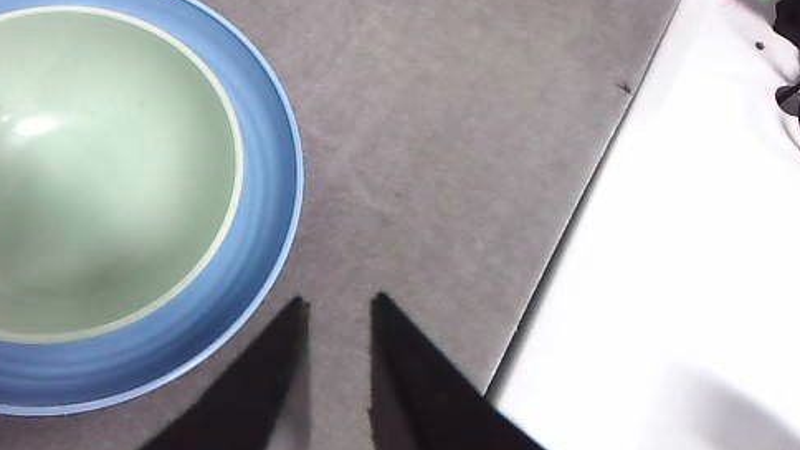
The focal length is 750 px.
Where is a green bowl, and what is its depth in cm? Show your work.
Pixel: (55, 157)
Endpoints: (52, 7), (52, 341)
Span in the image = 341 - 7 = 334 px
Real span ≈ 14.2 cm
Distance = focal length * real span / span in the image = 750 * 14.2 / 334 = 31.9 cm
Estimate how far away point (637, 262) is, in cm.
38.1
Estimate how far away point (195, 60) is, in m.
0.329
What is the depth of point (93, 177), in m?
0.348
